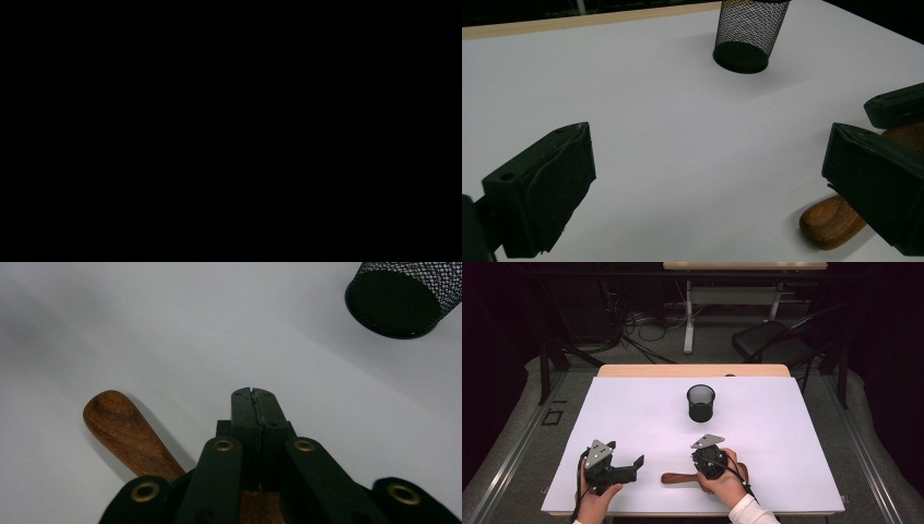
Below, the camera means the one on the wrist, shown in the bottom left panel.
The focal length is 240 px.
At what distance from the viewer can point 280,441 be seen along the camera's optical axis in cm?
7.5

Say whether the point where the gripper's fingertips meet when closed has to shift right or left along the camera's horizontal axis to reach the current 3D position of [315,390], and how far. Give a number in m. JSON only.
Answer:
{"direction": "right", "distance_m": 0.055}

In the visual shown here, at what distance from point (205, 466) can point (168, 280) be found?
0.22 m

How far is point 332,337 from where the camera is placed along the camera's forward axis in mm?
202

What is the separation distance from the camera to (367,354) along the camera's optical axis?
19.5cm

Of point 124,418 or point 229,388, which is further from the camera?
point 229,388

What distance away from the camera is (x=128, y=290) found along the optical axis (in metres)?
0.22

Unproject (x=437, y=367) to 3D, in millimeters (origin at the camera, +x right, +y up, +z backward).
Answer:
(167, 20, -190)

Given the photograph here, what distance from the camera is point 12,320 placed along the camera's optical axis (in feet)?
0.67

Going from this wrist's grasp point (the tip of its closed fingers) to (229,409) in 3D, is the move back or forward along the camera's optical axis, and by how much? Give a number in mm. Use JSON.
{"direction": "forward", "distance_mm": 59}

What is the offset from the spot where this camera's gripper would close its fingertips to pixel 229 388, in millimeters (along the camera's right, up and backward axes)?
(-10, 10, -67)

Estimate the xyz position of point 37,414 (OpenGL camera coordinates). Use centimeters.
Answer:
(-13.6, -1.5, -16.6)

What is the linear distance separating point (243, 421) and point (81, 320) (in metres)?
0.20

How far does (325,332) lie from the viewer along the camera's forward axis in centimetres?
20.4

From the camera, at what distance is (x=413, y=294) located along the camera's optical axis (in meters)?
0.19

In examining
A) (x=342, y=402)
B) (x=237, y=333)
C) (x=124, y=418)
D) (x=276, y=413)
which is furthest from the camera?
(x=237, y=333)

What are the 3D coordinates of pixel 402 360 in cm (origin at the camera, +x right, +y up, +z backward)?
(14.1, 2.6, -19.2)

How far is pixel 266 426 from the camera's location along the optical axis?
75 mm

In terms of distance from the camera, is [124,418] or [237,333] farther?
[237,333]

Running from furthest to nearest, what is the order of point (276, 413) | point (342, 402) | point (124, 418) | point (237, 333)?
1. point (237, 333)
2. point (342, 402)
3. point (124, 418)
4. point (276, 413)

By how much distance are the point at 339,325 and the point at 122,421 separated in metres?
0.19

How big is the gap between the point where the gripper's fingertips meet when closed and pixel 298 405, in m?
0.07

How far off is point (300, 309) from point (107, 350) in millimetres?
171

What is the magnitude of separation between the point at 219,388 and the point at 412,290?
17.1 cm

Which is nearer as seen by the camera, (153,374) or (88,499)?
(88,499)

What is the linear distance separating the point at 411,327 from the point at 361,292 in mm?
50

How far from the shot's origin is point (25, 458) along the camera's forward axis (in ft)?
0.50
